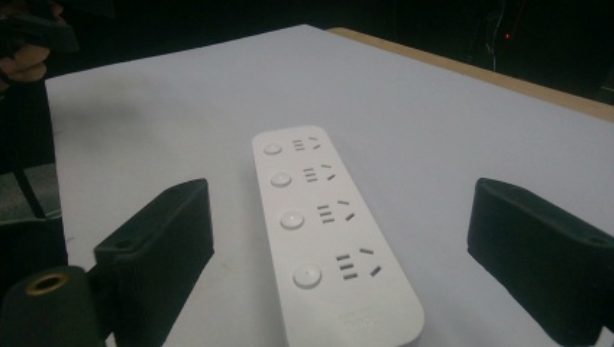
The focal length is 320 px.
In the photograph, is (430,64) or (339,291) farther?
(430,64)

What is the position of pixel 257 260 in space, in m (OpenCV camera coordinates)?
(-0.034, 0.060, 0.216)

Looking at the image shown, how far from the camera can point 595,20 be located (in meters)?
1.378

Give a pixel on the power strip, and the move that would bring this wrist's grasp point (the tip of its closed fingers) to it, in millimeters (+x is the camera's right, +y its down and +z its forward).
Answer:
[319,232], offset (-1, 29, 80)

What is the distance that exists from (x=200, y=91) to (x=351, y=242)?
1.152 ft

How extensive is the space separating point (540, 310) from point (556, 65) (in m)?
2.002

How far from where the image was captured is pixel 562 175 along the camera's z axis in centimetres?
28.1

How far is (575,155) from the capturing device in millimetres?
306

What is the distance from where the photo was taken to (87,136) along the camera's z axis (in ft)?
1.155

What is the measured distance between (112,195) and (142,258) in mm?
251

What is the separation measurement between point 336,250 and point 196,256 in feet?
0.362

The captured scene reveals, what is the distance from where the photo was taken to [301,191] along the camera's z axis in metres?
0.223

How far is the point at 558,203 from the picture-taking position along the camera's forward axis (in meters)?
0.254

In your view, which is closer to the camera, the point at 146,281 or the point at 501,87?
the point at 146,281

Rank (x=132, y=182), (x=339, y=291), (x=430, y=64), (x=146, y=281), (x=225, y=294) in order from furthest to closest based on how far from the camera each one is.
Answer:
1. (x=430, y=64)
2. (x=132, y=182)
3. (x=225, y=294)
4. (x=339, y=291)
5. (x=146, y=281)

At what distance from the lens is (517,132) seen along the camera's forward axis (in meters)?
0.341

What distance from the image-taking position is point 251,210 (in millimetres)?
255

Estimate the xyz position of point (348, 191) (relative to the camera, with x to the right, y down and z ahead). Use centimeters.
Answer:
(2.9, 1.3, 22.1)
